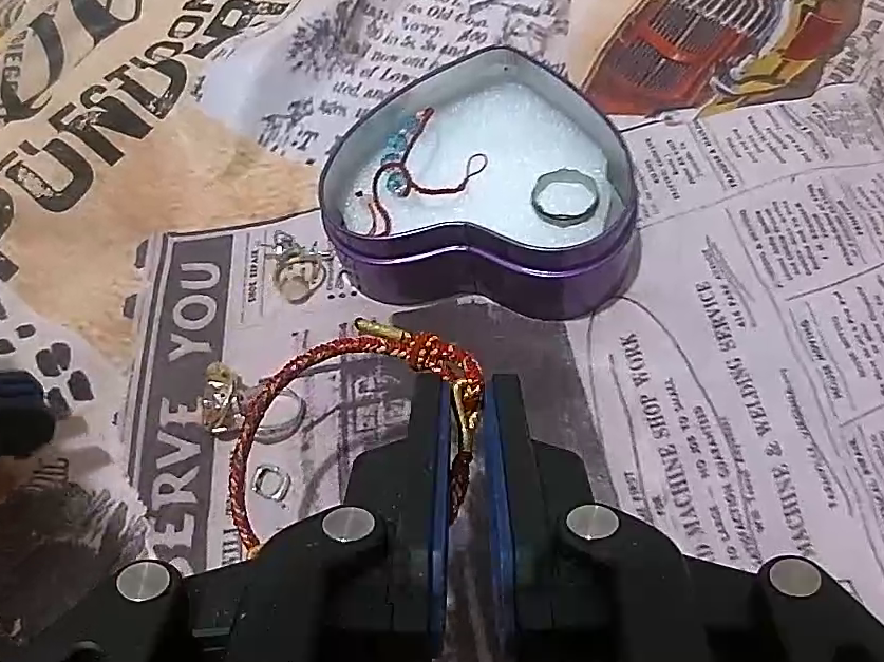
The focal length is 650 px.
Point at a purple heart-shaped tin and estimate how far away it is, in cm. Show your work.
Position in the image: (474, 277)
Opposite edges: (325, 163), (637, 194)
Apparent size = √((637 - 325)² + (194 - 163)²) = 314 px
Actual size ≈ 10.2 cm
Distance = focal length × actual size / apparent size = 650 × 10.2 / 314 = 21.1 cm
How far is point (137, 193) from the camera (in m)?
0.234
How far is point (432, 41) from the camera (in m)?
0.277
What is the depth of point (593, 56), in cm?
27.3
